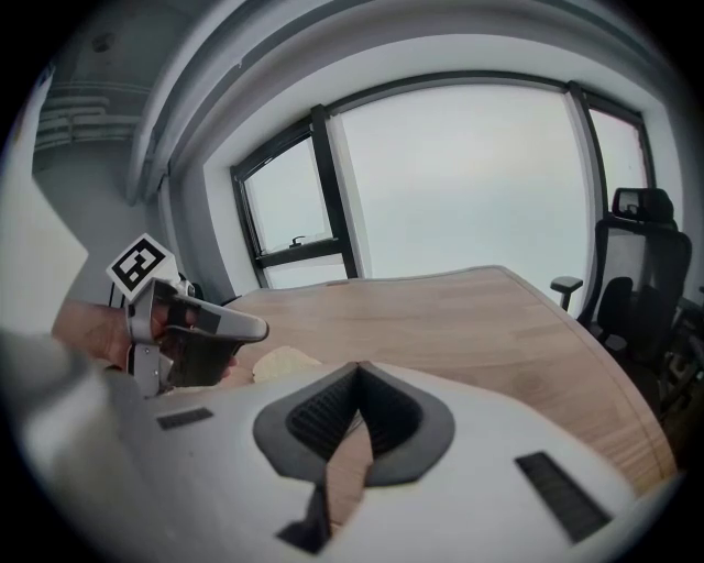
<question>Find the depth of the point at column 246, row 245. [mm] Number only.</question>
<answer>1270</answer>
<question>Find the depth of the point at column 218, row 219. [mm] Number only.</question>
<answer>1043</answer>
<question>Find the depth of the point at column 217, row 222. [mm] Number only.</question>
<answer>1038</answer>
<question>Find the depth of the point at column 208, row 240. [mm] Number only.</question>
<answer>1085</answer>
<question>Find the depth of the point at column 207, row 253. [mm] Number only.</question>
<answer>1154</answer>
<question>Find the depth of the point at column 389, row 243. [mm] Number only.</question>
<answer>1005</answer>
